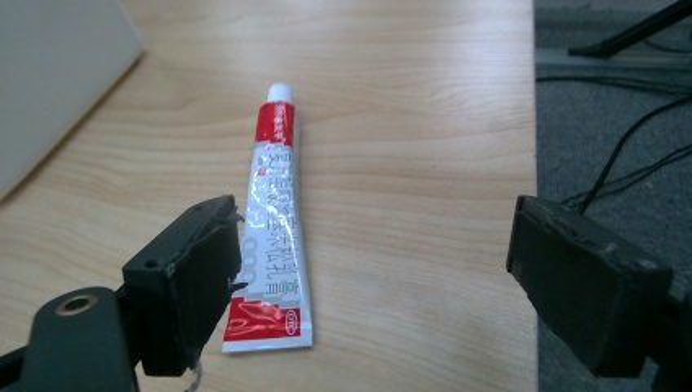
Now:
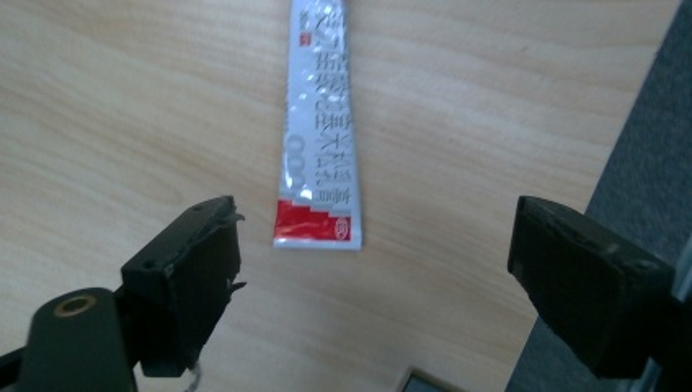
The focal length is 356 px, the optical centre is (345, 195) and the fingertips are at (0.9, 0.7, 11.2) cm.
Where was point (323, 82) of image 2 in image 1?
[274, 196]
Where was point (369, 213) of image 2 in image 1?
[319, 308]
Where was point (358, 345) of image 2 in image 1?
out of view
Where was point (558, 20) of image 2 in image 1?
[453, 147]
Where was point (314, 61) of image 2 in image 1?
[267, 183]
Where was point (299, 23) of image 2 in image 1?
[257, 163]
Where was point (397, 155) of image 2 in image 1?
[343, 254]
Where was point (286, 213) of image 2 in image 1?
[237, 310]
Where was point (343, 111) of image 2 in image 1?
[289, 215]
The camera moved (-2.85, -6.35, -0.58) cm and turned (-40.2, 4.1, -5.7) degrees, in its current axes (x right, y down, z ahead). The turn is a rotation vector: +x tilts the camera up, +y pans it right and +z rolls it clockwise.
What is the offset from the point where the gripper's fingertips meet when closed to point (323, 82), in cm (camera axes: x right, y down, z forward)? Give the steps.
Same point in image 1: (274, 196)
Lens distortion: small
Without the rotation = (274, 196) rotated by (40.2, -4.1, 5.7) degrees = (235, -120)
Shift in y = -120 - 82 = -202 px
Pixels from centre = -120 - 195 = -315 px
Depth = (focal length × move down - pixels from centre × move ahead) / shift = (356 × (-6.35) - (-315) × (-0.58)) / (-202) = (-2260.6 - 182.7) / (-202) = -2443.3 / (-202) = 12.1 cm
Right of the camera = (x - centre x) × depth / focal length = (323 - 345) × 12.1 / 356 = -0.7 cm
Down from the camera = (y - centre y) × depth / focal length = (82 - 195) × 12.1 / 356 = -3.8 cm
From the fingertips = (right, down, depth) - fingertips = (-0.7, -3.8, 12.1) - (0.9, 0.7, 11.2) = (-1.6, -4.5, 0.9) cm
Is that point where the fingertips would close? no
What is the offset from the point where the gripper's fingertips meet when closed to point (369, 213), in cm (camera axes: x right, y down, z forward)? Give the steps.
Same point in image 1: (319, 308)
Lens distortion: small
Without the rotation = (319, 308) rotated by (40.2, -4.1, 5.7) degrees = (292, 42)
Shift in y = 42 - 213 = -171 px
Pixels from centre = 42 - 195 = -153 px
Depth = (focal length × move down - pixels from centre × move ahead) / shift = (356 × (-6.35) - (-153) × (-0.58)) / (-171) = (-2260.6 - 88.74) / (-171) = -2349.34 / (-171) = 13.7 cm
Right of the camera = (x - centre x) × depth / focal length = (369 - 345) × 13.7 / 356 = 0.9 cm
Down from the camera = (y - centre y) × depth / focal length = (213 - 195) × 13.7 / 356 = 0.7 cm
From the fingertips = (right, down, depth) - fingertips = (0.9, 0.7, 13.7) - (0.9, 0.7, 11.2) = (0.0, 0.0, 2.5) cm
Is that point where the fingertips would close? no
